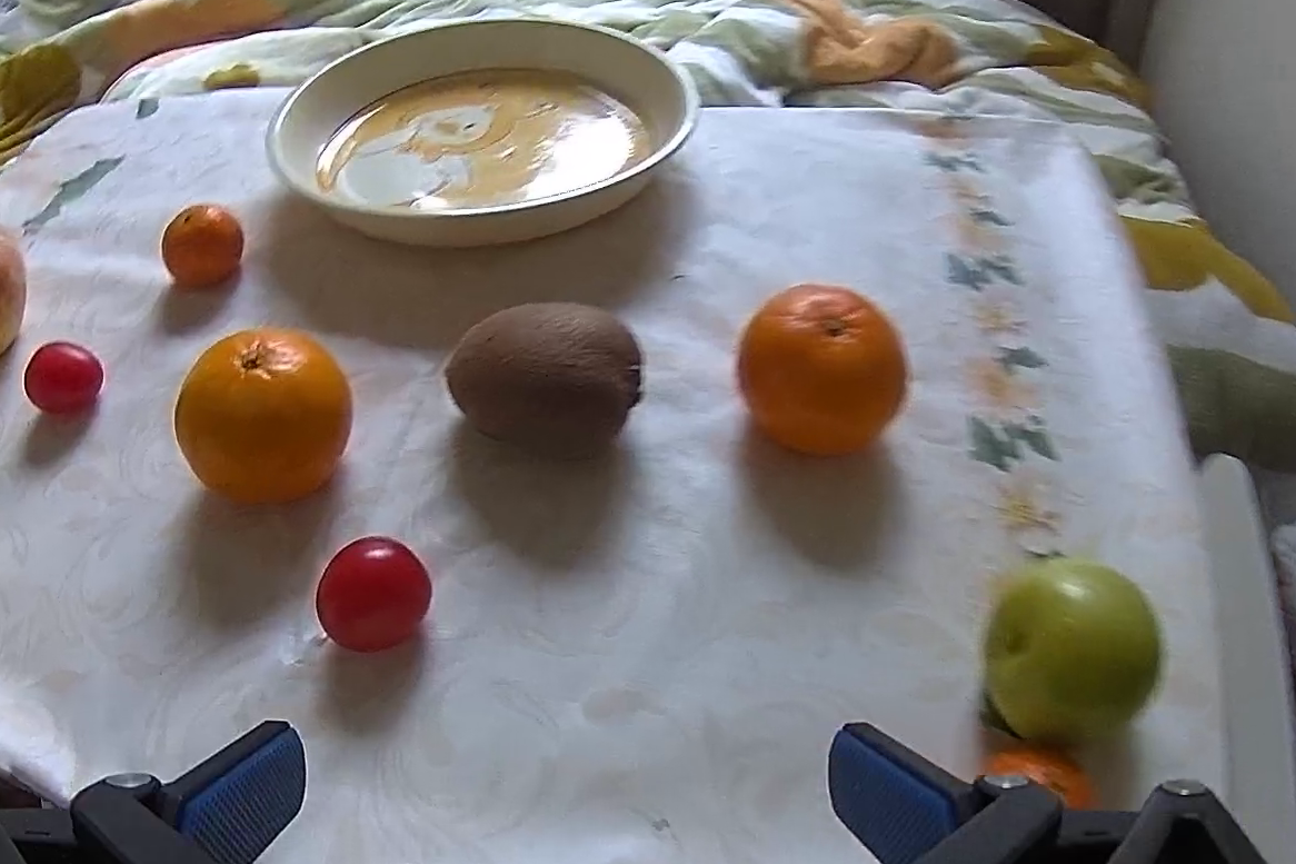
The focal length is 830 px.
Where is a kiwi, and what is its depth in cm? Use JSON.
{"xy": [546, 379], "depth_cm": 24.1}
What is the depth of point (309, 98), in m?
0.354
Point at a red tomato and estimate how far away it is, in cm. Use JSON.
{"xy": [372, 595], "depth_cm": 21.6}
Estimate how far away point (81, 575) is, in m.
0.247
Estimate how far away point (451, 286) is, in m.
0.312
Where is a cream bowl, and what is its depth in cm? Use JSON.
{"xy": [601, 58], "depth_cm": 37.8}
